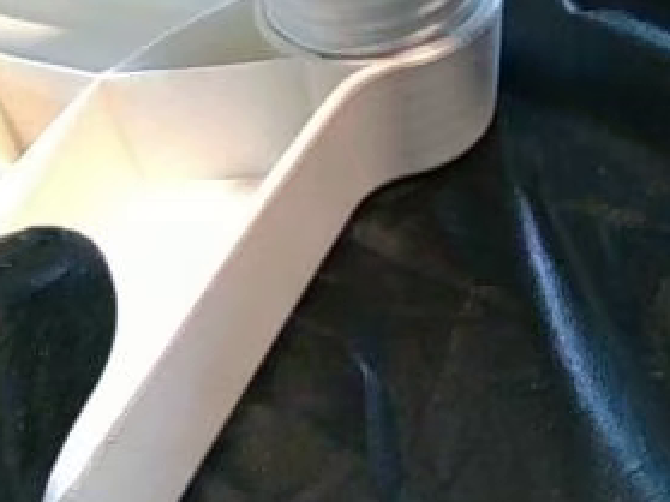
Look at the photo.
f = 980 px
Which is the more faraway one, point [282, 385] or point [582, 111]? Of point [282, 385] and point [582, 111], the more distant from the viewpoint is point [582, 111].
Of point [111, 301] and the corner socket at [373, 49], which has the smaller depth? Checking point [111, 301] against the corner socket at [373, 49], the one with less depth is point [111, 301].
in the picture how much farther away point [570, 121] is than point [286, 459] Behind point [286, 459], at a greater camera distance, sits point [570, 121], by 3.5 cm.
